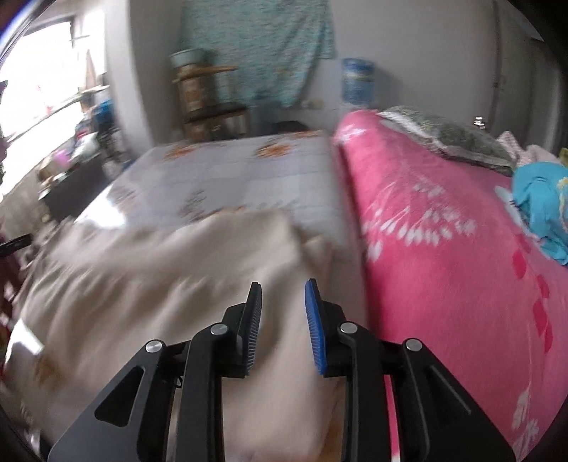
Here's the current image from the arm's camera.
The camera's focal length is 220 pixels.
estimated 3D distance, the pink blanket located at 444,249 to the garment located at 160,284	30.5 cm
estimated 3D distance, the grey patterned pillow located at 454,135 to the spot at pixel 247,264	57.2 cm
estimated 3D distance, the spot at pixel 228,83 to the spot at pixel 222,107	53.6 cm
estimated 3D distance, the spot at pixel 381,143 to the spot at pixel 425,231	25.4 cm
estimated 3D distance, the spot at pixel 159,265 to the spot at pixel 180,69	188.5 cm
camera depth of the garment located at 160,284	18.3 cm
